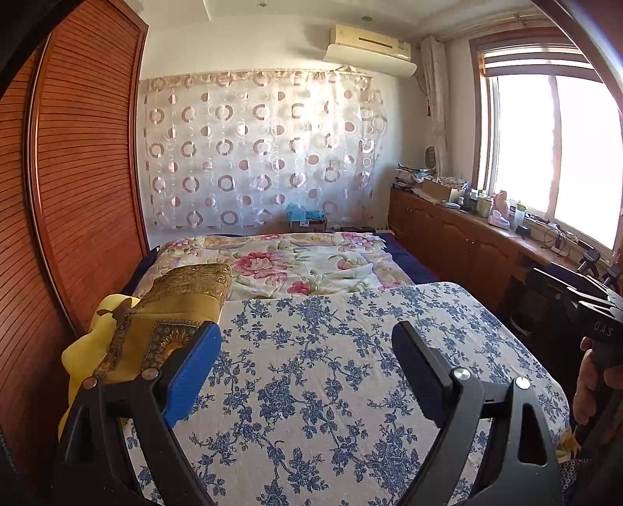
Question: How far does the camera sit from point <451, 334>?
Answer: That's 373 millimeters.

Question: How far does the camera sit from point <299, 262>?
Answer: That's 1214 millimeters.

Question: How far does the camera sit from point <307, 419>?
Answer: That's 250 millimeters.

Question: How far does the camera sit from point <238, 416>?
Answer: That's 246 millimeters.

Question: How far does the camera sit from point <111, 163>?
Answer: That's 713 millimeters.

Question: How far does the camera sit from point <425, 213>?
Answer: That's 1769 millimeters.

